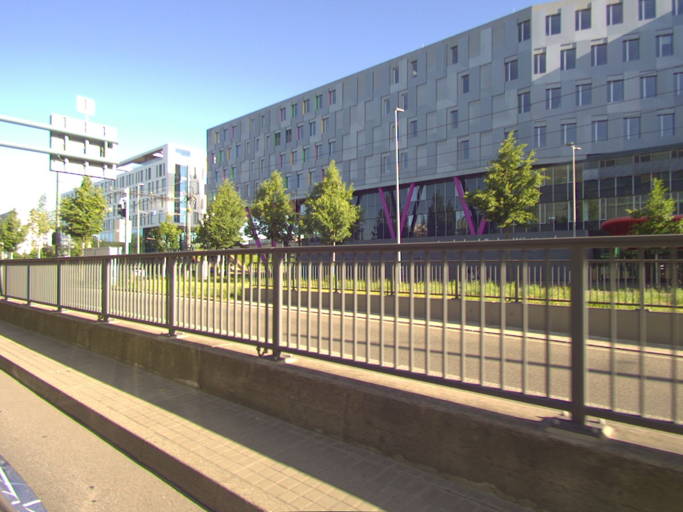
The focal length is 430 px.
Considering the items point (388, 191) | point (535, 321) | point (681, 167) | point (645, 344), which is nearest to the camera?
point (645, 344)

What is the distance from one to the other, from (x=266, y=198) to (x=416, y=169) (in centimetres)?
1890

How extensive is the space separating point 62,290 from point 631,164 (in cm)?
4564

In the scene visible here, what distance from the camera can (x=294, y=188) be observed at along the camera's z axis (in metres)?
67.2

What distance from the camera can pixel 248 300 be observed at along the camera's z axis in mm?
16542

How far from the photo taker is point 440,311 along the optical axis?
11288mm

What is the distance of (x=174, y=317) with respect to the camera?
12.5m

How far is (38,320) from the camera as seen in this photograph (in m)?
8.07

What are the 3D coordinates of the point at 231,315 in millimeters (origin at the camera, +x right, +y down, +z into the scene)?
(-3336, 1742, 12862)

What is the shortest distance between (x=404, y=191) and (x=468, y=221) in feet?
34.8

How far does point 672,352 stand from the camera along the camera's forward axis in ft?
24.9

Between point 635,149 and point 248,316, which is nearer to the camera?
point 248,316

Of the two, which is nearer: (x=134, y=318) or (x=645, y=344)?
(x=645, y=344)

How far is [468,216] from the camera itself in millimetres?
48851

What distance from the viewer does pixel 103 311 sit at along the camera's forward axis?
21.2 ft

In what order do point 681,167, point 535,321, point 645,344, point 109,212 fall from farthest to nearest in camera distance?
point 681,167 > point 109,212 > point 535,321 > point 645,344

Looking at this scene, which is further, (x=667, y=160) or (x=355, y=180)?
(x=355, y=180)

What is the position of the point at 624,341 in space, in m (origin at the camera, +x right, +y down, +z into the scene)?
(5.63, 1.66, 8.58)

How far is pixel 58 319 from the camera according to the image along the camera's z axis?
7296 millimetres

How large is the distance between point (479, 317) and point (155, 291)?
790 cm

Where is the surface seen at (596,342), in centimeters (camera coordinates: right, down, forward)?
(502, 166, 845)

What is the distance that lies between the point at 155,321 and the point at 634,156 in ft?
143

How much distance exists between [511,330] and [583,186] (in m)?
38.8
